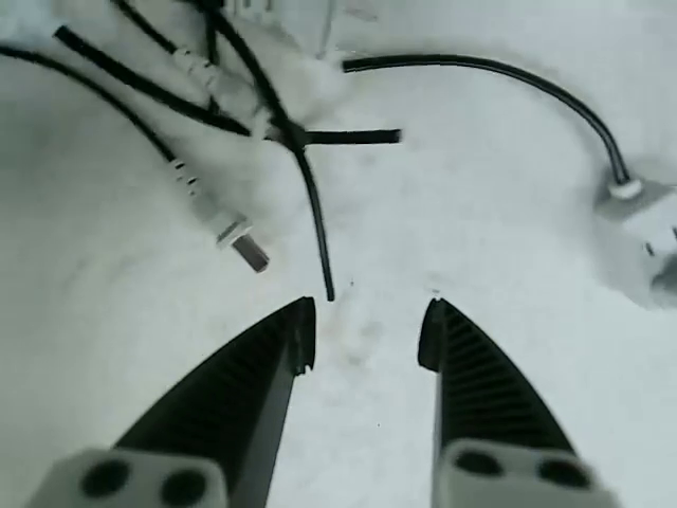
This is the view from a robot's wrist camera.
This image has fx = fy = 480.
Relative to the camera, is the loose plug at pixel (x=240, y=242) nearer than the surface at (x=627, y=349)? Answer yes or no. yes
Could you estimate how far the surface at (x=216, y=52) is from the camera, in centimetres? 17.6 centimetres
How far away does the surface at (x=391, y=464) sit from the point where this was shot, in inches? 9.6 inches
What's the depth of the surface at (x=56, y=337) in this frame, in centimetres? 20.8 centimetres
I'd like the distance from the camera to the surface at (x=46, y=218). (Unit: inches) 7.5 inches
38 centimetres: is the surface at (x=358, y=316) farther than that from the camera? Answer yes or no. no
